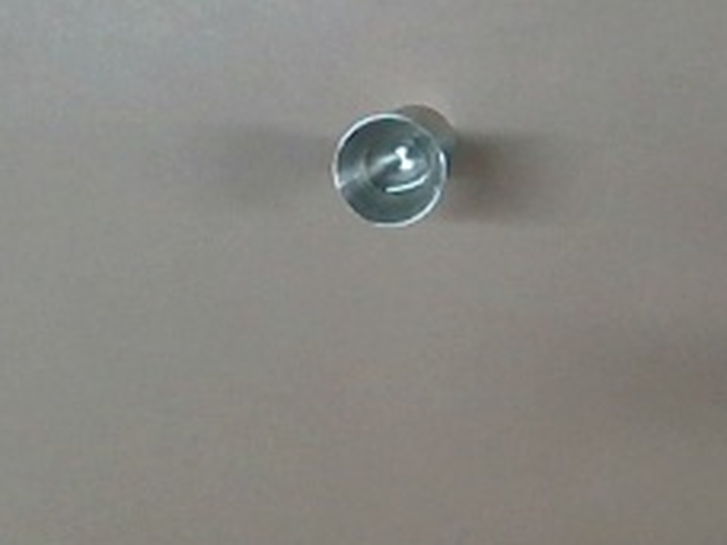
<question>Estimate the camera's range to the jigger. Measure in centimetres. Return JSON.</question>
<answer>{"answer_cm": 62.6}</answer>
<question>width of the jigger? Measure in centimetres. Return JSON.</question>
<answer>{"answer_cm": 5.8}</answer>
